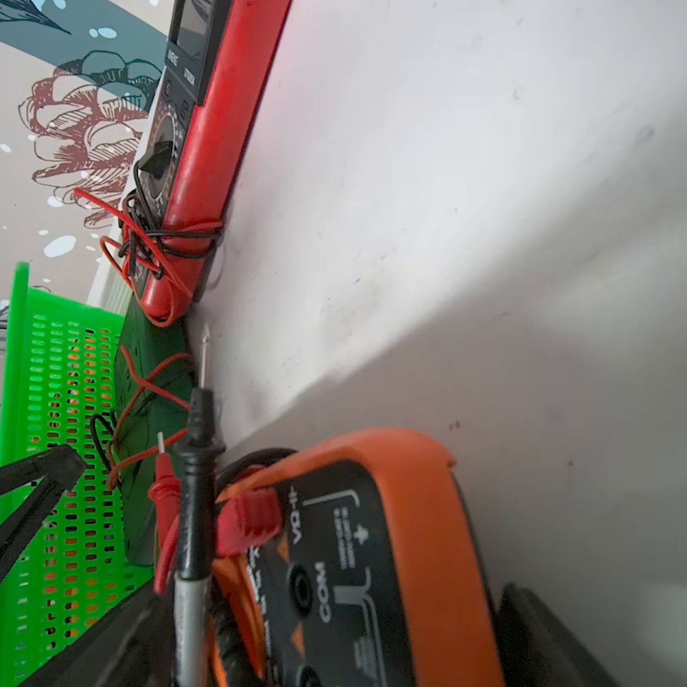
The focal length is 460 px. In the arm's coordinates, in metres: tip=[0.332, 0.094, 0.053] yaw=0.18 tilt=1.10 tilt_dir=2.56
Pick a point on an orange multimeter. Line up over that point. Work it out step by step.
Orange multimeter: at (375, 658)
Where the gripper would land: (332, 612)
Gap right in the picture ≈ 0.015 m
Gap up in the picture ≈ -0.003 m
Picture right, in the arm's axes = (cos(yaw), sin(yaw)) = (cos(0.18), sin(0.18)) = (0.984, 0.179)
Picture up, in the arm's axes = (-sin(yaw), cos(yaw)) = (-0.179, 0.984)
Move = gap right × picture right + gap up × picture up = 0.015 × (0.984, 0.179) + (-0.003) × (-0.179, 0.984) = (0.015, 0.000) m
New position = tip + move = (0.332, 0.094) + (0.015, 0.000) = (0.347, 0.094) m
Distance to move = √(0.015² + 0.000²) = 0.015 m
Lined up before the move (within 0.02 m)? 0.015 < 0.02, so yes
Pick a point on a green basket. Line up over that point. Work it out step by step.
Green basket: at (73, 575)
Where the gripper would land: (332, 612)
Gap right in the picture ≈ -0.256 m
Gap up in the picture ≈ -0.042 m, ignoring height (the point only appears above the landing spot because of the viewpoint)
Picture right, in the arm's axes = (cos(yaw), sin(yaw)) = (cos(0.18), sin(0.18)) = (0.984, 0.179)
Picture up, in the arm's axes = (-sin(yaw), cos(yaw)) = (-0.179, 0.984)
Move = gap right × picture right + gap up × picture up = -0.256 × (0.984, 0.179) + (-0.042) × (-0.179, 0.984) = (-0.244, -0.087) m
New position = tip + move = (0.332, 0.094) + (-0.244, -0.087) = (0.088, 0.007) m
Distance to move = √((-0.244)² + (-0.087)²) = 0.259 m
Lined up before the move (within 0.02 m)? 0.259 ≥ 0.02, so no
